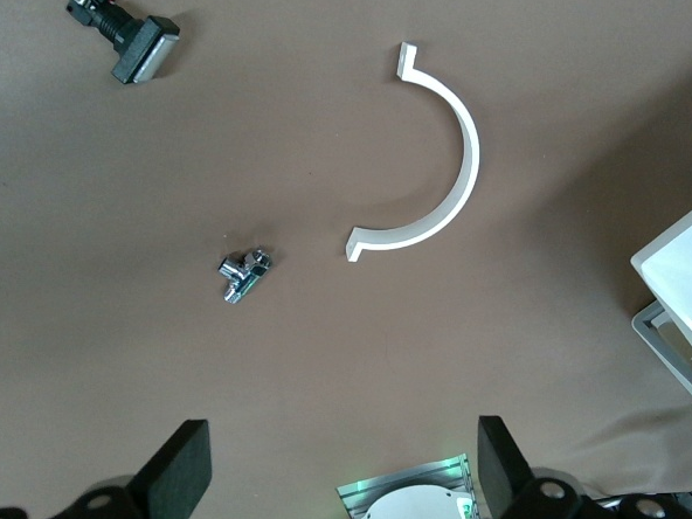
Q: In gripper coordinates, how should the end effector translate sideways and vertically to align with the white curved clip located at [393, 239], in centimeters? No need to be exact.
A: You'd move 3 cm right and 6 cm up.
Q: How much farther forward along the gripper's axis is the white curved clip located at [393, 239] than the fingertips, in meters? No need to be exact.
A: 0.26 m ahead.
